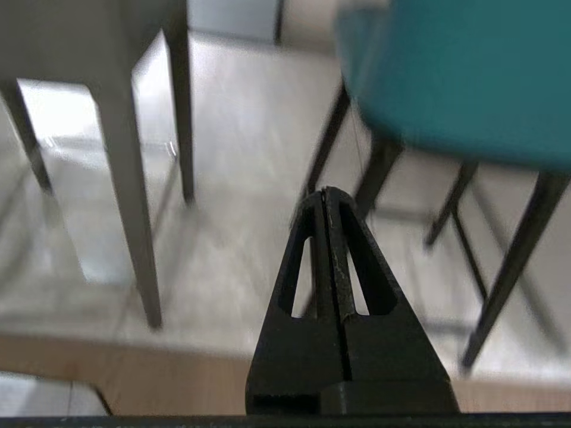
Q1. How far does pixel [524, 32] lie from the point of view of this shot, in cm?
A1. about 34.5 centimeters

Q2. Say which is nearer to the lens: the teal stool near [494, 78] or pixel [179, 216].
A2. the teal stool near [494, 78]

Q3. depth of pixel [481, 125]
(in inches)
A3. about 16.7 inches

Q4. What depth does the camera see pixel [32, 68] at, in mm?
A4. about 441 millimeters

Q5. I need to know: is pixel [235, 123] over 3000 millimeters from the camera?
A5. no

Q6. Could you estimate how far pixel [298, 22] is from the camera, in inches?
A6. about 81.5 inches

